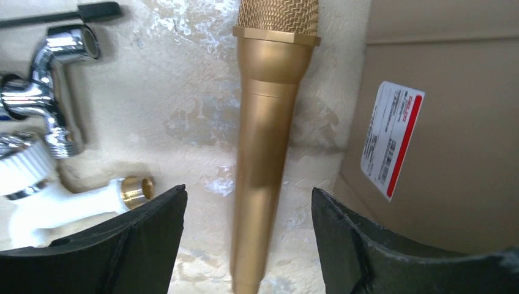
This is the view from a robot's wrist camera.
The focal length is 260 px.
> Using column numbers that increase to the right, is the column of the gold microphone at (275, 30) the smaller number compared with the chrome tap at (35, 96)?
no
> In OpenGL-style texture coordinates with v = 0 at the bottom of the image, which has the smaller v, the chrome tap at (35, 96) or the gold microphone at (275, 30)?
the chrome tap
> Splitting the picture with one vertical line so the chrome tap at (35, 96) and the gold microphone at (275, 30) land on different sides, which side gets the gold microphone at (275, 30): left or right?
right
